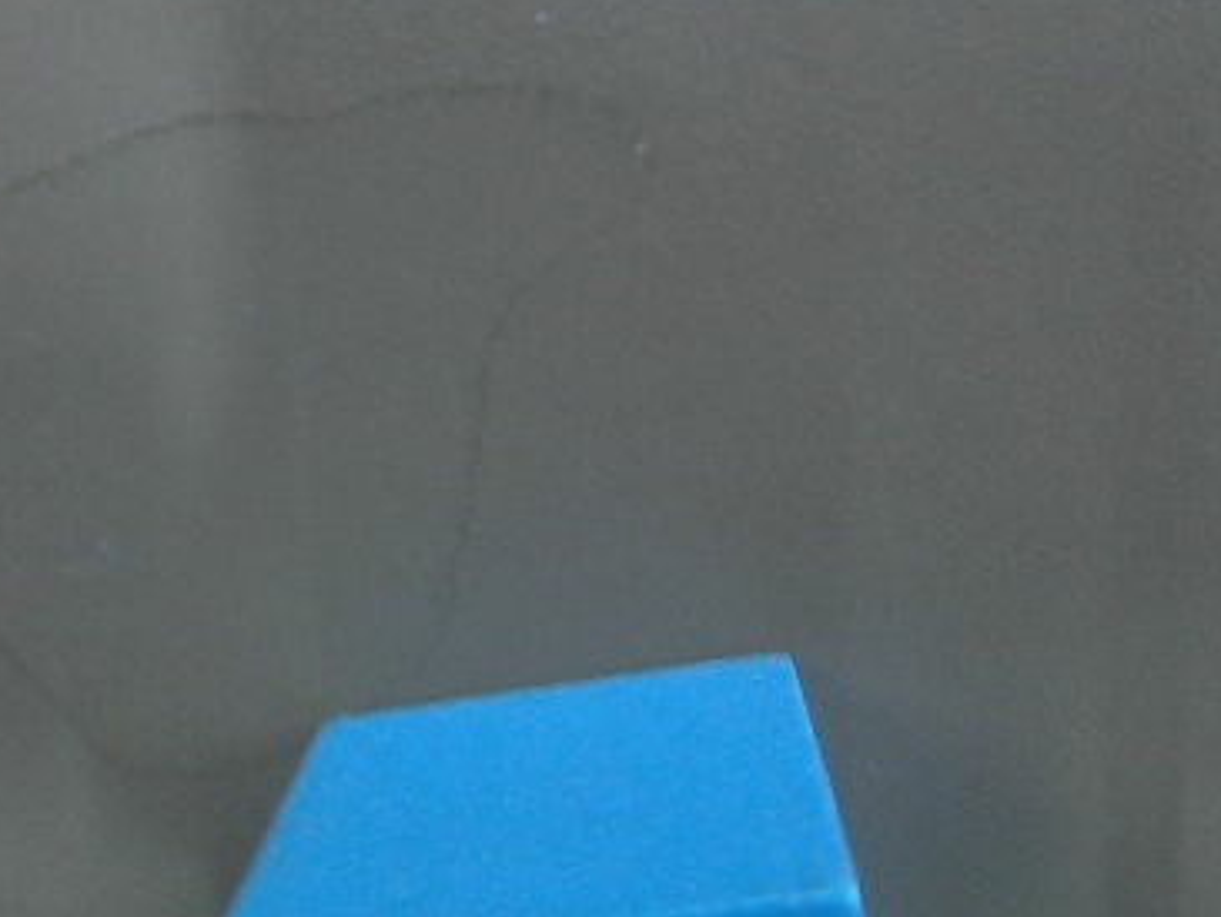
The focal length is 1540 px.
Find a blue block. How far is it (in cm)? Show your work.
Position in the image: (600, 868)
Endpoints: (259, 855), (848, 855)
Apparent size = 848 - 259 = 589 px
Actual size ≈ 5.2 cm
Depth = focal length · actual size / apparent size = 1540 · 5.2 / 589 = 13.6 cm
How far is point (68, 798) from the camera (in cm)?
16.9
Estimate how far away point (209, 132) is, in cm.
16.2
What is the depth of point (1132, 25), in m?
0.159
